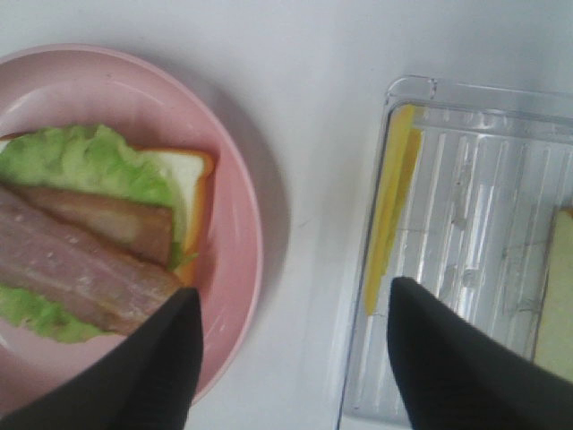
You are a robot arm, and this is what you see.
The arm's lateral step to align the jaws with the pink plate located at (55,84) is 133 millimeters to the left.
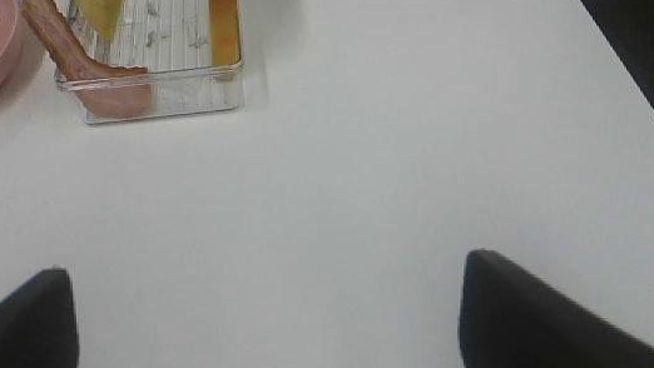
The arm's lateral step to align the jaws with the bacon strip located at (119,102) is 97 millimeters to the left.
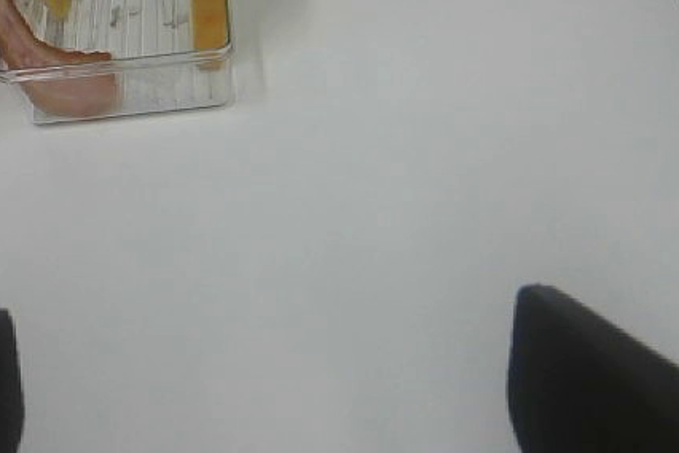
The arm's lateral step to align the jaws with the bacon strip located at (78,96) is 95 millimeters to the left.
